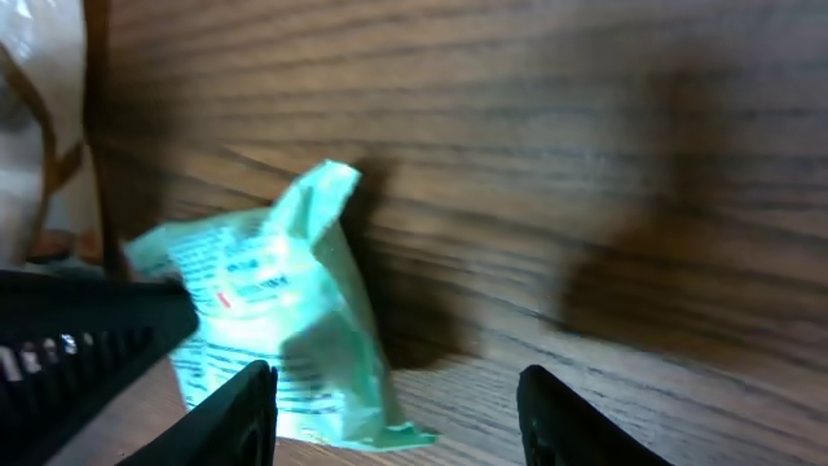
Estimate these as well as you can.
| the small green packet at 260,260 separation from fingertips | 0.051 m. |
